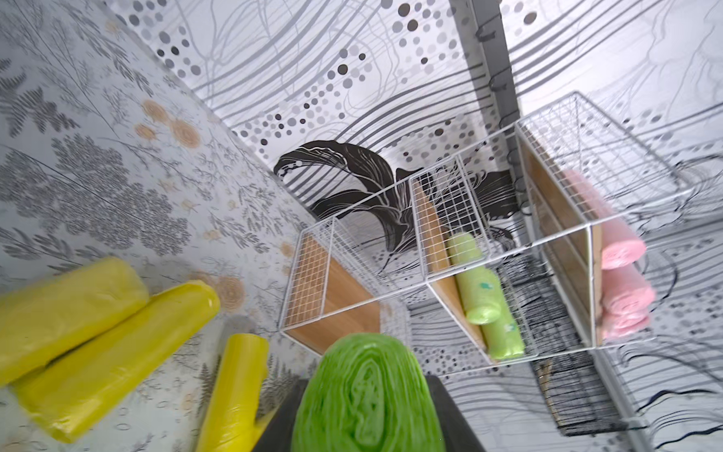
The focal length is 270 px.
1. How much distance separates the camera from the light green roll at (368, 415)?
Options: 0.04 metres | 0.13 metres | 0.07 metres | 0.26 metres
0.07 metres
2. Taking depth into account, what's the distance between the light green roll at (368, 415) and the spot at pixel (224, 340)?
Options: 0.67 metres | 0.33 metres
0.33 metres
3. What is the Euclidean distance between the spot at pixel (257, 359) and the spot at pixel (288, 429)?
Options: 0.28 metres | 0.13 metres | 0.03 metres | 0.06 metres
0.28 metres
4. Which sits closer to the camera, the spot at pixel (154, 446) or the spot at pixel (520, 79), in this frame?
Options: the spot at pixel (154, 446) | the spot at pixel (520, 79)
the spot at pixel (154, 446)
